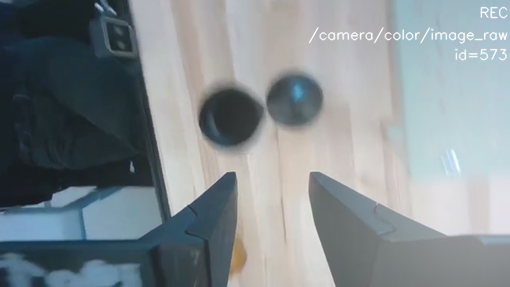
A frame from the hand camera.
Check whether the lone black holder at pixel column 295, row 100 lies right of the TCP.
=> yes
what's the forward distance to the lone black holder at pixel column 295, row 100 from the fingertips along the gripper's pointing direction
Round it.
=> Depth-wise, along the approach, the lone black holder at pixel column 295, row 100 lies in front of the fingers by 20 cm.
